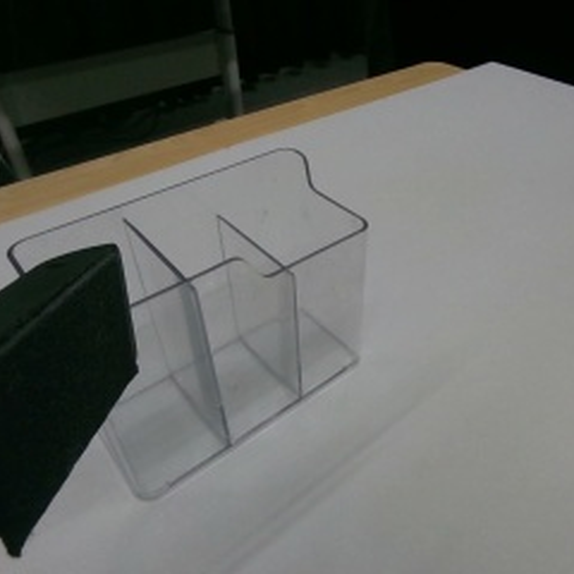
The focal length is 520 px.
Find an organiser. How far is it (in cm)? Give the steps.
Position in the image: (240, 245)
Edges: (161, 189), (278, 414)
Size in pixels = sqrt((278 - 161)^2 + (414 - 189)^2) = 254 px
Actual size: about 11.7 cm
Distance = focal length * actual size / size in pixels = 520 * 11.7 / 254 = 24.0 cm
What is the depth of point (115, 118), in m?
2.144
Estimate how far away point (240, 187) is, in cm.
24.5
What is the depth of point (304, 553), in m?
0.206
